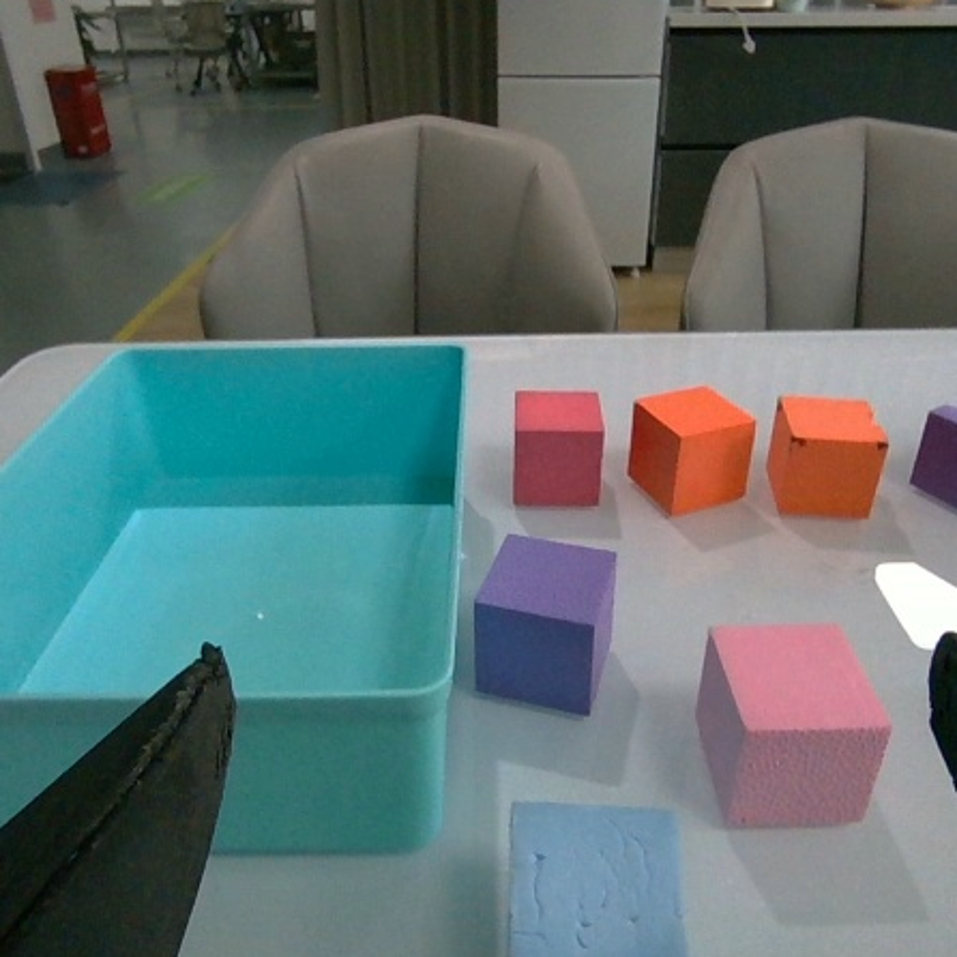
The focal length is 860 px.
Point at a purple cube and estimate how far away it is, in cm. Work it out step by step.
Position in the image: (546, 599)
Edges: (529, 700), (556, 542)
Size in pixels = sqrt((556 - 529)**2 + (700 - 542)**2) = 160 px
True size ~ 8.0 cm
Distance = focal length * true size / size in pixels = 860 * 8.0 / 160 = 43.0 cm
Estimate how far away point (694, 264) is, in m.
0.969
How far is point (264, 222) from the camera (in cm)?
96.3
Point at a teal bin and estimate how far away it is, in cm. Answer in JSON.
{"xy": [254, 503], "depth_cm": 58.8}
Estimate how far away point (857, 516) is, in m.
0.564
